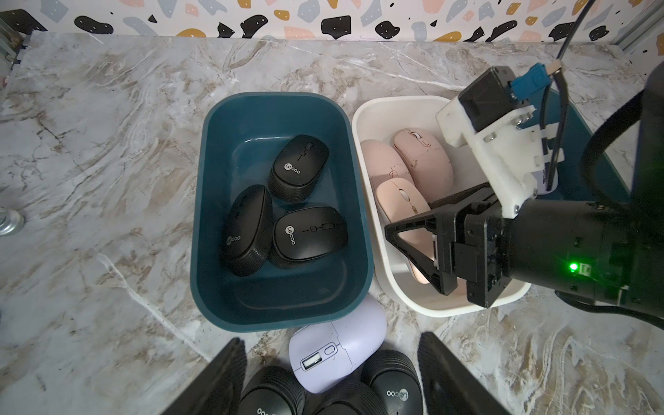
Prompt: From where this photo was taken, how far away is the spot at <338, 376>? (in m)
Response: 0.219 m

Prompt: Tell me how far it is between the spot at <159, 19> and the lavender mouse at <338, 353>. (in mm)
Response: 536 mm

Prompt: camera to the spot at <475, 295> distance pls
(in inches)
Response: 6.5 in

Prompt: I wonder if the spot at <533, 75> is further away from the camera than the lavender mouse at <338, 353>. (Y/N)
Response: N

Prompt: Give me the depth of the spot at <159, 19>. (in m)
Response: 0.381 m

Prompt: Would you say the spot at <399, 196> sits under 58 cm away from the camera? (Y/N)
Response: Y

